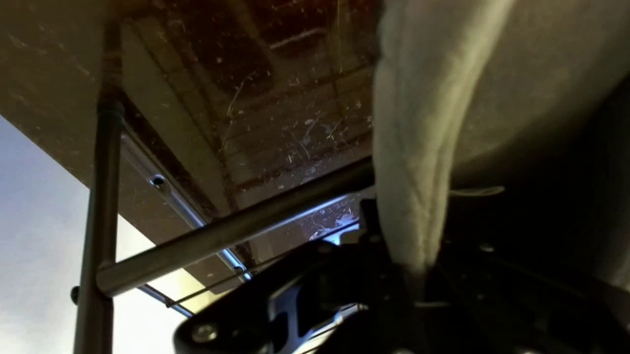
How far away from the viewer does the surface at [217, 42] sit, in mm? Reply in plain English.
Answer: Along the camera's viewing axis, the surface at [217, 42] is 248 mm out.
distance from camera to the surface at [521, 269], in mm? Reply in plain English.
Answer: From where the picture was taken, the surface at [521, 269] is about 109 mm away.
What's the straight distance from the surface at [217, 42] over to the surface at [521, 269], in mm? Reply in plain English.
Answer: Going straight from the surface at [217, 42] to the surface at [521, 269] covers 226 mm.
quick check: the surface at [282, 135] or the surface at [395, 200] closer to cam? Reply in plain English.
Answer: Of the surface at [282, 135] and the surface at [395, 200], the shallower in depth is the surface at [395, 200].
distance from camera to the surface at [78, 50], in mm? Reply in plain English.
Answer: The distance from the camera to the surface at [78, 50] is 224 mm.
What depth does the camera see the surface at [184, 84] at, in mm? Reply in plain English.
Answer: Looking through the camera, the surface at [184, 84] is about 264 mm away.
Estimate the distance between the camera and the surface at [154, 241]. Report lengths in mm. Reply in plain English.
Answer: The depth at the surface at [154, 241] is 383 mm.
